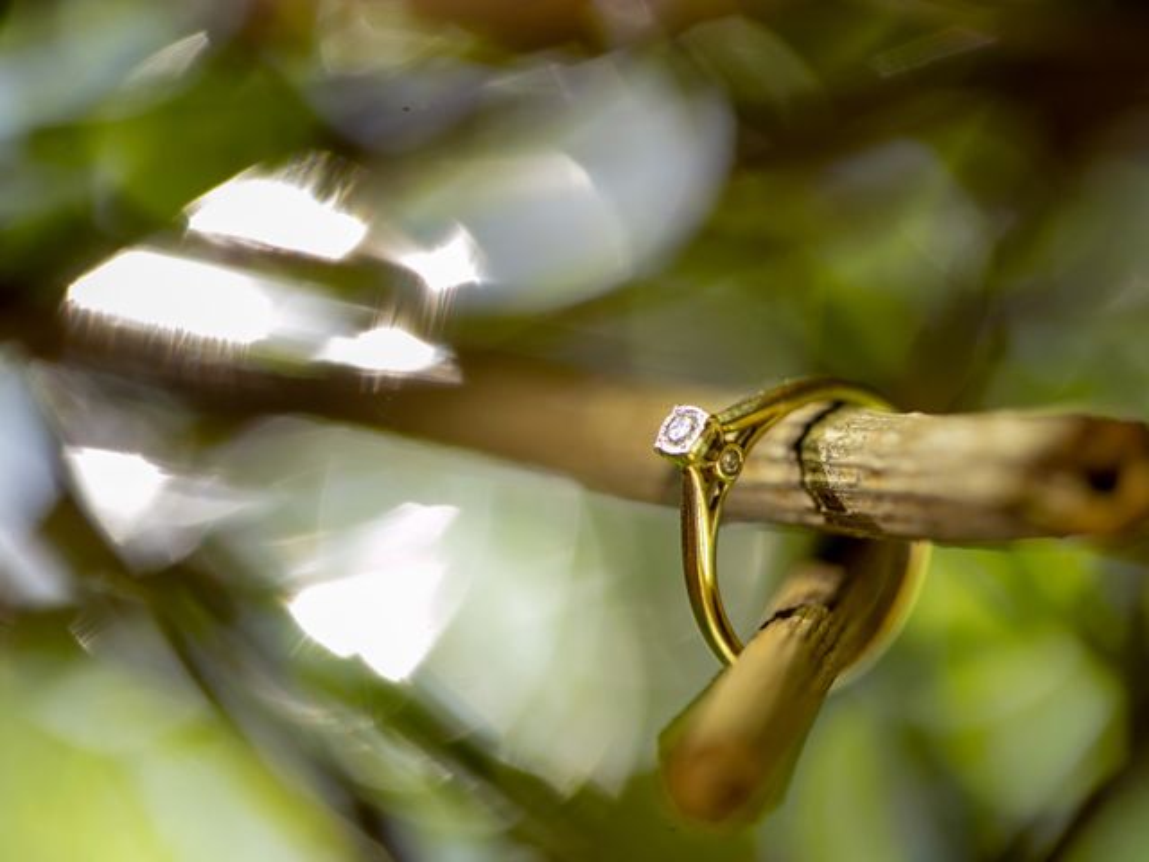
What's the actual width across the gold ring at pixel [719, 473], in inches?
roughly 0.7 inches
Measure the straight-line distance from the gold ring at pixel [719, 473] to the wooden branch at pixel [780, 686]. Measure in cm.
Roughly 2.1 centimetres in a straight line.
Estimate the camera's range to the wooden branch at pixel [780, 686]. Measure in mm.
Looks like 135 millimetres.
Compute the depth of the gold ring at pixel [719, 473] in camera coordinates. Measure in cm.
The depth is 15.1 centimetres.
